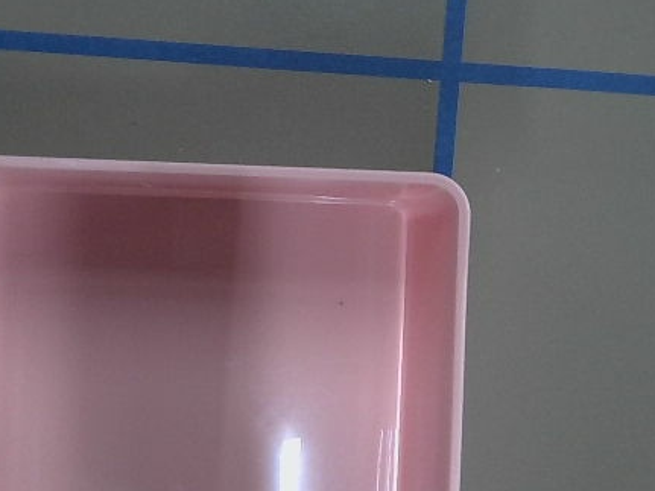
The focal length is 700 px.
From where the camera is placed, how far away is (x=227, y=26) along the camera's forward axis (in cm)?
35.7

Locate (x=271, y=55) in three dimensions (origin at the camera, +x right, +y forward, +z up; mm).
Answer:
(-29, 358, 98)

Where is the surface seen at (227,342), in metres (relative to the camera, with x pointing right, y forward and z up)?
(-0.051, 0.363, -0.050)

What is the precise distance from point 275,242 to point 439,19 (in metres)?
0.143

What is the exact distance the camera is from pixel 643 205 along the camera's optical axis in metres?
0.362

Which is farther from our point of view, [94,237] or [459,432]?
[94,237]

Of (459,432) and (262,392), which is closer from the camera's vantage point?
(459,432)

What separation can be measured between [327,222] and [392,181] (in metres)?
0.101

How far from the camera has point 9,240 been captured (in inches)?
14.15

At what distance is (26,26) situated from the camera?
35.7 centimetres

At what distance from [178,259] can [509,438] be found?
0.194 meters

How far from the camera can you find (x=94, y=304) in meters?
0.362

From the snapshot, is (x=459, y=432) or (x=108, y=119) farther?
(x=108, y=119)

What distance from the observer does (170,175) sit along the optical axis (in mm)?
272

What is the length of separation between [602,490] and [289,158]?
236 mm

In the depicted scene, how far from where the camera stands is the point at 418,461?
33.3cm

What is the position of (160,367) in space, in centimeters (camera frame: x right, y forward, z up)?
(-8.6, 36.4, -6.2)

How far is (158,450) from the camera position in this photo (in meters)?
0.366

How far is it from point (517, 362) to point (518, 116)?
127 mm

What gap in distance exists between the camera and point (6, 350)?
0.363m

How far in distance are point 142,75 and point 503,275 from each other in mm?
214
